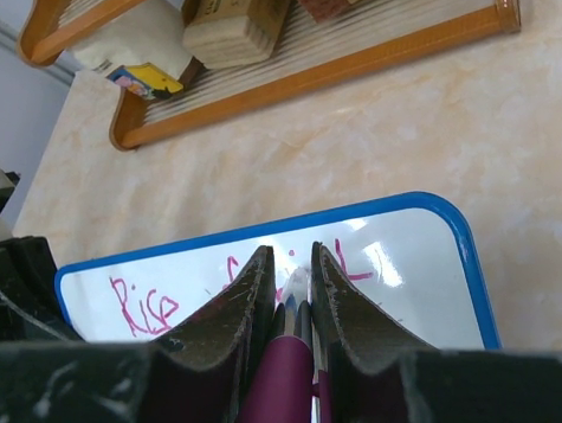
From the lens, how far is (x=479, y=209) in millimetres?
315

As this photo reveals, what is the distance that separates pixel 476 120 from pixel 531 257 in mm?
114

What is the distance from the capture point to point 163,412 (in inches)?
1.55

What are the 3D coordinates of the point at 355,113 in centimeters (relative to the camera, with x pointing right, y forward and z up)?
(6.8, 41.6, 8.9)

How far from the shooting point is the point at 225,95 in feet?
1.759

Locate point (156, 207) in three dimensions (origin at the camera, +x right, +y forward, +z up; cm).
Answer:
(-14.6, 55.6, 0.5)

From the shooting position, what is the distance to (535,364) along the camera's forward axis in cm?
3.3

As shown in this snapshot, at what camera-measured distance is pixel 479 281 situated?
17.8 cm

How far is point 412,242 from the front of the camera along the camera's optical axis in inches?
7.39

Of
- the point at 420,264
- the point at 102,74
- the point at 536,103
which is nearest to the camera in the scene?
the point at 420,264

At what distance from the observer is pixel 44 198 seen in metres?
0.755

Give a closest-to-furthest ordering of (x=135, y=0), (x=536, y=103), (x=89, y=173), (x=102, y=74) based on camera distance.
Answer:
1. (x=536, y=103)
2. (x=135, y=0)
3. (x=102, y=74)
4. (x=89, y=173)

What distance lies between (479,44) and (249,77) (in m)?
0.257

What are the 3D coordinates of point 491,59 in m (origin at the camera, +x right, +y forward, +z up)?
(0.166, 0.349, 0.119)

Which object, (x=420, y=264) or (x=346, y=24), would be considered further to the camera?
(x=346, y=24)

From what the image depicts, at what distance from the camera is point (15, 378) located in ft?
0.110

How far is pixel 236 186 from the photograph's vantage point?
0.483 meters

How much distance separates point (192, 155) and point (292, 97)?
147mm

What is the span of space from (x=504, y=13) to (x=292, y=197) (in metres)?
0.227

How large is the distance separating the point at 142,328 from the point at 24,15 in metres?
0.699

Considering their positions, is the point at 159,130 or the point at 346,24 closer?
the point at 346,24

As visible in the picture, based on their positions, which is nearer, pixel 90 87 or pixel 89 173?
pixel 89 173

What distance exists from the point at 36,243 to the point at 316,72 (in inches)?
11.11
